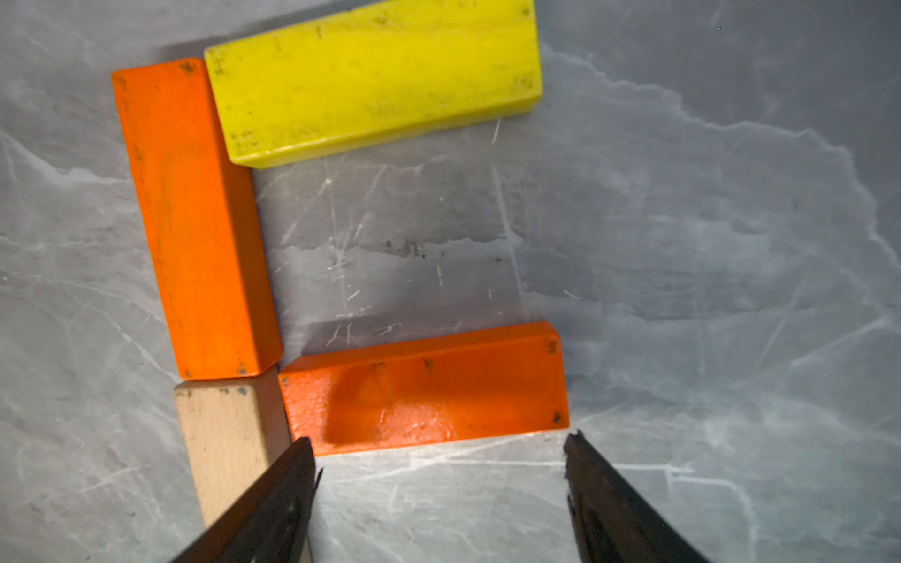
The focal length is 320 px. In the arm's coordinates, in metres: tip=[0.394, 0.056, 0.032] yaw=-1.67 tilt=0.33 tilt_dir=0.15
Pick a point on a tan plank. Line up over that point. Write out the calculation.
Tan plank: at (218, 428)
Spot straight below the gripper: (445, 441)
Error right in the picture ~ -0.076 m
Error up in the picture ~ -0.001 m
Picture right, in the arm's axes = (cos(yaw), sin(yaw)) = (cos(-1.67), sin(-1.67)) = (-0.099, -0.995)
Picture up, in the arm's axes = (-sin(yaw), cos(yaw)) = (0.995, -0.099)
Move = error right * picture right + error up * picture up = -0.076 * (-0.099, -0.995) + (-0.001) * (0.995, -0.099) = (0.007, 0.076) m
Goal = tip + move = (0.394, 0.056) + (0.007, 0.076) = (0.401, 0.132) m
Length of the move = sqrt(0.007**2 + 0.076**2) = 0.076 m
Already lined up (within 0.02 m)? 0.076 >= 0.02, so no
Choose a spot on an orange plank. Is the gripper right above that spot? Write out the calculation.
Orange plank: at (194, 218)
Spot straight below the gripper: (445, 441)
Error right in the picture ~ -0.077 m
Error up in the picture ~ 0.065 m
Picture right, in the arm's axes = (cos(yaw), sin(yaw)) = (cos(-1.67), sin(-1.67)) = (-0.099, -0.995)
Picture up, in the arm's axes = (-sin(yaw), cos(yaw)) = (0.995, -0.099)
Move = error right * picture right + error up * picture up = -0.077 * (-0.099, -0.995) + 0.065 * (0.995, -0.099) = (0.072, 0.070) m
Goal = tip + move = (0.394, 0.056) + (0.072, 0.070) = (0.466, 0.126) m
Length of the move = sqrt(0.072**2 + 0.070**2) = 0.100 m
Lined up (within 0.02 m)? 0.100 >= 0.02, so no
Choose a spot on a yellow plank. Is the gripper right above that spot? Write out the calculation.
Yellow plank: at (376, 79)
Spot straight below the gripper: (445, 441)
Error right in the picture ~ -0.019 m
Error up in the picture ~ 0.101 m
Picture right, in the arm's axes = (cos(yaw), sin(yaw)) = (cos(-1.67), sin(-1.67)) = (-0.099, -0.995)
Picture up, in the arm's axes = (-sin(yaw), cos(yaw)) = (0.995, -0.099)
Move = error right * picture right + error up * picture up = -0.019 * (-0.099, -0.995) + 0.101 * (0.995, -0.099) = (0.102, 0.009) m
Goal = tip + move = (0.394, 0.056) + (0.102, 0.009) = (0.496, 0.065) m
Length of the move = sqrt(0.102**2 + 0.009**2) = 0.102 m
Lined up (within 0.02 m)? 0.102 >= 0.02, so no
